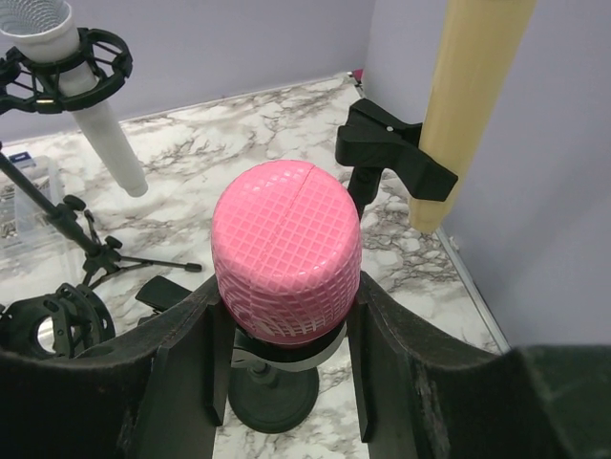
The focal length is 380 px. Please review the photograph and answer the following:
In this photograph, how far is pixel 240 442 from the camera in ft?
1.38

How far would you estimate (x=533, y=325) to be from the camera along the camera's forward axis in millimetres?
472

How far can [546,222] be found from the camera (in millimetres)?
412

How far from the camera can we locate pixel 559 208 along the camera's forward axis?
0.39m

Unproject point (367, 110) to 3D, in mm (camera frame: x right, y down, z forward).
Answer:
(38, -78, 240)

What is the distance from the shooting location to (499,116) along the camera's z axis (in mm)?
438

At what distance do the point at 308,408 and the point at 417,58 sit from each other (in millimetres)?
510

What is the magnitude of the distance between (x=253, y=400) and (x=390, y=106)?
531mm

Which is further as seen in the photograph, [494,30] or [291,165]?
[494,30]

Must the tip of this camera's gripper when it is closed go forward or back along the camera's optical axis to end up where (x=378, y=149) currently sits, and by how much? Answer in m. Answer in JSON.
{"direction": "forward", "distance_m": 0.083}

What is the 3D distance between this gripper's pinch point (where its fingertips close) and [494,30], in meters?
0.13

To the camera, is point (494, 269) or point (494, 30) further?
point (494, 269)

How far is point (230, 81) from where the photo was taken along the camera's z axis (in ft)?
2.19

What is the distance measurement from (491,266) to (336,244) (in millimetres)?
498

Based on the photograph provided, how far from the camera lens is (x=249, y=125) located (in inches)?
25.58

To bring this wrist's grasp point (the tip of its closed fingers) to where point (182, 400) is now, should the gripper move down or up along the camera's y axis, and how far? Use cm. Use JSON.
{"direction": "down", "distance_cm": 1.7}

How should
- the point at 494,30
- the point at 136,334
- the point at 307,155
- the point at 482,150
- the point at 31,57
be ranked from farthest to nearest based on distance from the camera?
1. the point at 307,155
2. the point at 482,150
3. the point at 31,57
4. the point at 494,30
5. the point at 136,334

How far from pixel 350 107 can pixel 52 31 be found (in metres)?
0.22

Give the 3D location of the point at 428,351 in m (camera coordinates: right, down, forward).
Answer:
(0.023, 0.023, 0.071)

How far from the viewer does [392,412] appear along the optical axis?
72 millimetres

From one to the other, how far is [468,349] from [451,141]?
15.7cm

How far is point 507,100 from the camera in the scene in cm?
42.2

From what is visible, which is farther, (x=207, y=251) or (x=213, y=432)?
(x=207, y=251)

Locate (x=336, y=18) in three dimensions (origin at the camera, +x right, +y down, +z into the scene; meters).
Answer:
(0.048, -0.361, 0.631)

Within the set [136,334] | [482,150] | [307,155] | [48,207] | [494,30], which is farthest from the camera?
[307,155]

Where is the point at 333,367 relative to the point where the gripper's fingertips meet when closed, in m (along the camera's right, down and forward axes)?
(0.038, 0.148, 0.314)

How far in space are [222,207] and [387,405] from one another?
0.191ft
